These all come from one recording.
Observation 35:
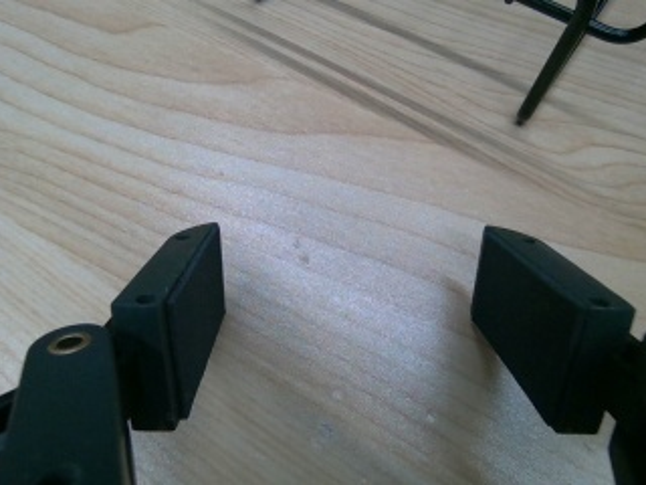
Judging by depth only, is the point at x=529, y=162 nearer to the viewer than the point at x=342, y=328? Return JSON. {"estimate": false}
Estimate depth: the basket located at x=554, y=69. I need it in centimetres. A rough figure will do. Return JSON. {"estimate_cm": 12}
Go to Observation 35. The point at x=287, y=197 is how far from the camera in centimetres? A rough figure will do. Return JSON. {"estimate_cm": 12}
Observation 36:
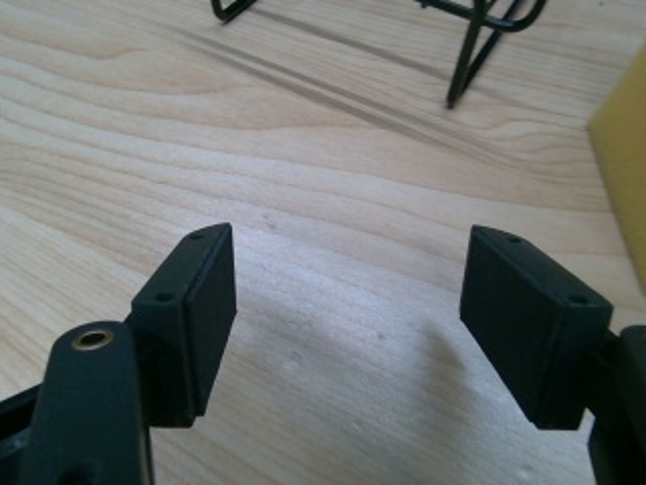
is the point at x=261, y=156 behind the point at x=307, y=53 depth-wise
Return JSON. {"estimate": false}
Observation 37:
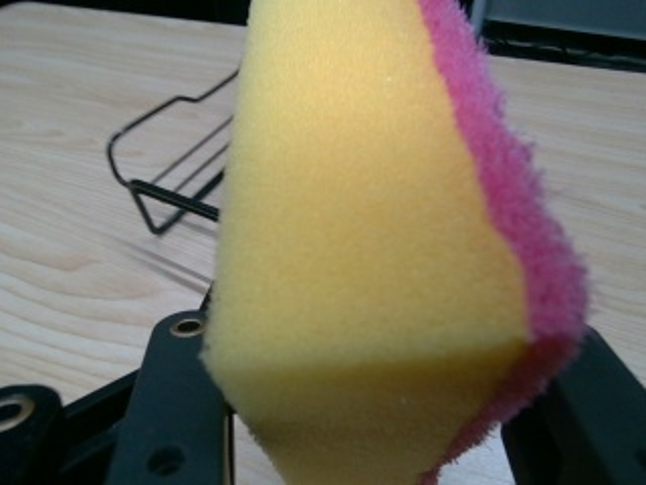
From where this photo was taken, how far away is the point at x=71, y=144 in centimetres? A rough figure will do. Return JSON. {"estimate_cm": 34}
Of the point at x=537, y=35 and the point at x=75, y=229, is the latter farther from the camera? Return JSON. {"estimate": false}
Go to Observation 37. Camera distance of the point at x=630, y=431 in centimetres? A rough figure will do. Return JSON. {"estimate_cm": 5}
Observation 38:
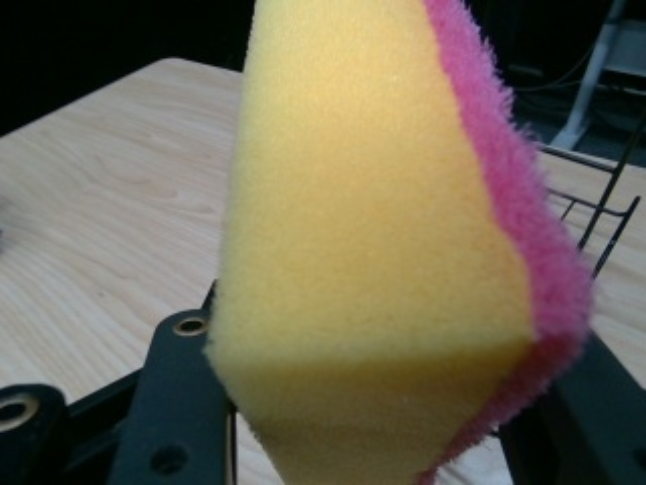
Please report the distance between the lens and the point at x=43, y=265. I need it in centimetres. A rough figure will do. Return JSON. {"estimate_cm": 36}
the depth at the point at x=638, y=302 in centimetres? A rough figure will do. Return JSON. {"estimate_cm": 29}
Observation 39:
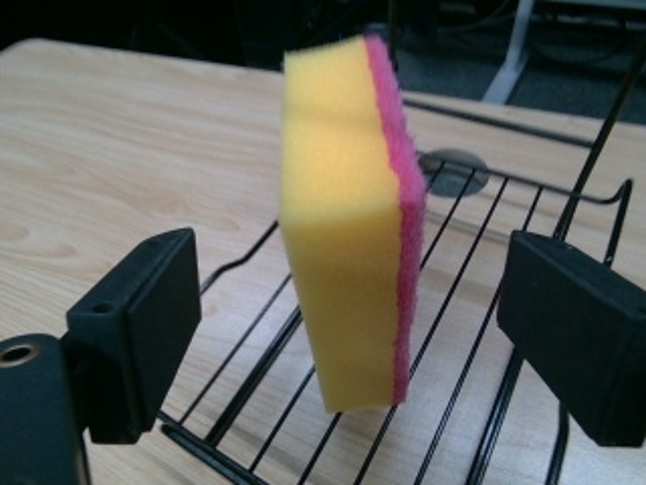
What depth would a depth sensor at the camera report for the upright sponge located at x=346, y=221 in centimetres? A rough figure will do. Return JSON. {"estimate_cm": 9}
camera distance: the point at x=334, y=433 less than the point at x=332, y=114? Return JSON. {"estimate": false}
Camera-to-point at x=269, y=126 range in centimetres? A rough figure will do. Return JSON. {"estimate_cm": 35}
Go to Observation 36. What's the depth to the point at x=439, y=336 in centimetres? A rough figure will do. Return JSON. {"estimate_cm": 12}
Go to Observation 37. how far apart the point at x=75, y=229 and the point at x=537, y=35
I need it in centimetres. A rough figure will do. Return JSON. {"estimate_cm": 186}
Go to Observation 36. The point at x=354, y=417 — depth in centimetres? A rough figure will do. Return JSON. {"estimate_cm": 11}
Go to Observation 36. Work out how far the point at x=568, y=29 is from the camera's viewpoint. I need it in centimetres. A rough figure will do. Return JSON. {"estimate_cm": 19}
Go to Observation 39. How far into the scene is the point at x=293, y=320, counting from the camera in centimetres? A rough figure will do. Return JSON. {"estimate_cm": 23}
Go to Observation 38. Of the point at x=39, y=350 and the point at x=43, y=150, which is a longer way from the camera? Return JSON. {"estimate": "point at x=43, y=150"}
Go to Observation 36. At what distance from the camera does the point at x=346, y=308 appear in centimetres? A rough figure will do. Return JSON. {"estimate_cm": 12}
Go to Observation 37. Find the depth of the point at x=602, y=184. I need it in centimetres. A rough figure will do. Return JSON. {"estimate_cm": 27}
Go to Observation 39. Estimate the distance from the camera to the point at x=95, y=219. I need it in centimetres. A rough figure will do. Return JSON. {"estimate_cm": 31}
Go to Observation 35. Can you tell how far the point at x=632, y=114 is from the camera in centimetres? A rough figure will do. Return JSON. {"estimate_cm": 14}
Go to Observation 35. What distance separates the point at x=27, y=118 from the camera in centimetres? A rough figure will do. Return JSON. {"estimate_cm": 13}
